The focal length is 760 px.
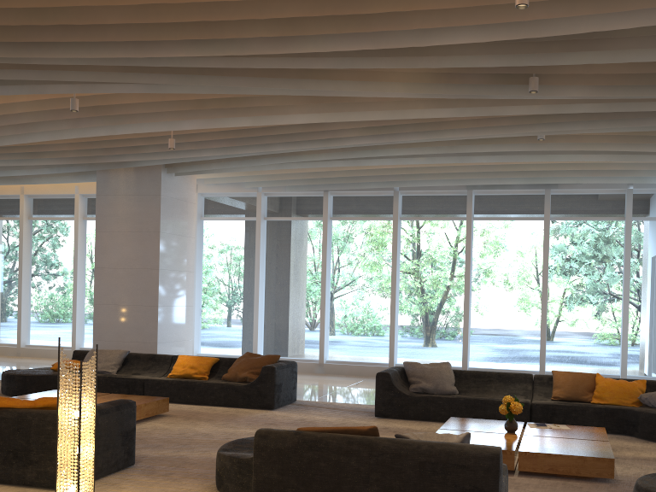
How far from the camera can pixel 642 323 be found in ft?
42.6

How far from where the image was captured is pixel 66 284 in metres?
16.5

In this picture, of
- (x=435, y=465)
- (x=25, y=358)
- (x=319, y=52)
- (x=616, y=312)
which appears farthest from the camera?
(x=25, y=358)

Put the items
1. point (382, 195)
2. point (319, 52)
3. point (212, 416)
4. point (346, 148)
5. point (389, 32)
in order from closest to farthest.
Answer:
point (389, 32) → point (319, 52) → point (212, 416) → point (346, 148) → point (382, 195)

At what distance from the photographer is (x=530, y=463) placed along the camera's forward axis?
6.29 meters

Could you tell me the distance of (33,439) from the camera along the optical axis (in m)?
5.64

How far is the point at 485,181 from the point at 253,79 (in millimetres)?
6628

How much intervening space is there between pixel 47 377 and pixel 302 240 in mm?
6013

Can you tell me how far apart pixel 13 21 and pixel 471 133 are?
5159 millimetres

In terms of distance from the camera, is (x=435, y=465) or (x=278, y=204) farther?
(x=278, y=204)

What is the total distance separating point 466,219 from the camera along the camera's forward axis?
13.8m

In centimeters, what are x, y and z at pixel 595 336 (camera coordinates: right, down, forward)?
(476, 161, 1319)

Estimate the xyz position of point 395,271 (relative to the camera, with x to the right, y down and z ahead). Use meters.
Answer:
(1.27, 0.47, 14.15)

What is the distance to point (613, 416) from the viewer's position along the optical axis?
8395mm

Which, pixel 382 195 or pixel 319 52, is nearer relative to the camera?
pixel 319 52

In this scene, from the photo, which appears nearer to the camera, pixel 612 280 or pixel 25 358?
pixel 612 280

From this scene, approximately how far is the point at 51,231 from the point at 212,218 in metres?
3.84

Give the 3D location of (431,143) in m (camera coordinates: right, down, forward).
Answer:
(1.42, -1.39, 10.44)

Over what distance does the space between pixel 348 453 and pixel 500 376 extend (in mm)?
5074

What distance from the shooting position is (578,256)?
1339 centimetres

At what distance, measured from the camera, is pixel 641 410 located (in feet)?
27.0

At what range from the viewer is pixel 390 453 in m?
4.80

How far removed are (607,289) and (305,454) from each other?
9.69 meters
